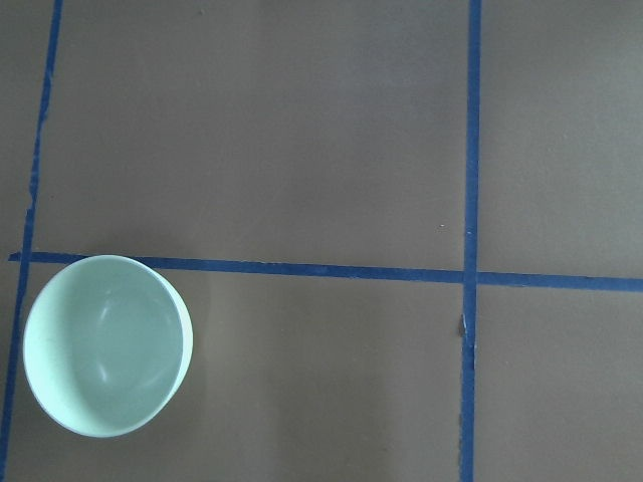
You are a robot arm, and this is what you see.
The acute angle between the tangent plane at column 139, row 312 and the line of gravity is 82°.
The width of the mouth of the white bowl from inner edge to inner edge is 12.9 centimeters.
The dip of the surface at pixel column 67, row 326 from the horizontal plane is 60°.
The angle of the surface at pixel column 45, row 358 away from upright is 22°.
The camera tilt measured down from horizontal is 79°.
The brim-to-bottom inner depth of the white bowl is 4.6 centimeters.
